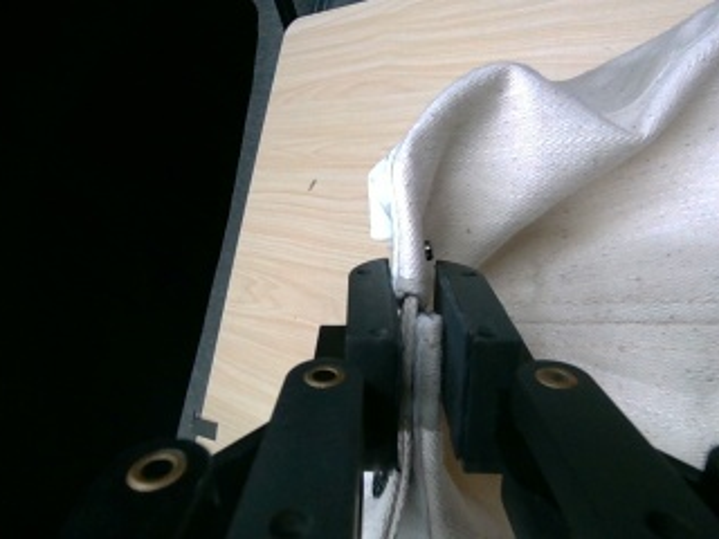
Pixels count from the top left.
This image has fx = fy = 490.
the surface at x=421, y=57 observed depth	0.487 m
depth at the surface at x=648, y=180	0.151 m
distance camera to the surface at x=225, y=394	0.593 m
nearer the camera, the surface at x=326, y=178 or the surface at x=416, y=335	the surface at x=416, y=335
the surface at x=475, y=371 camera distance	0.077 m
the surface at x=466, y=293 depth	0.091 m
